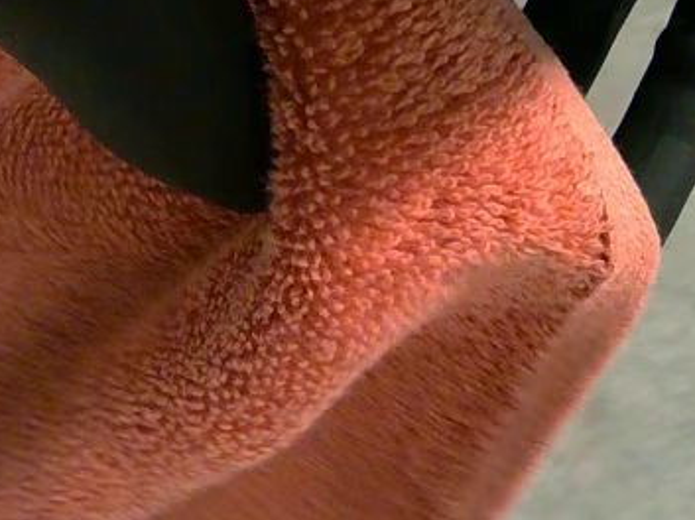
Q: Depth to the spot at pixel [648, 418], please. Round it. Use a full sentence.
A: The distance from the camera to the spot at pixel [648, 418] is 0.69 m.
Q: Say how far the spot at pixel [678, 394] is from the spot at pixel [634, 444]. Round it. Use a full sentence.
A: The straight-line distance between the spot at pixel [678, 394] and the spot at pixel [634, 444] is 0.06 m.
Q: How much is the distance from the spot at pixel [631, 390] to the spot at pixel [678, 452]? Round it. Use a full sentence.
A: As the crow flies, the spot at pixel [631, 390] to the spot at pixel [678, 452] is 0.07 m.
Q: How far apart, point to point, are the spot at pixel [648, 418] and the spot at pixel [623, 67]? Round it. Use a full sentence.
A: As the crow flies, the spot at pixel [648, 418] to the spot at pixel [623, 67] is 0.32 m.
Q: Camera-to-spot at pixel [623, 67] range? Round it. Use a full sentence.
A: The spot at pixel [623, 67] appears at a camera distance of 0.68 m.
Q: Find the distance between the spot at pixel [631, 390] and the camera. Round it. Use a full sentence.
A: From the lens, the spot at pixel [631, 390] is about 0.69 m away.
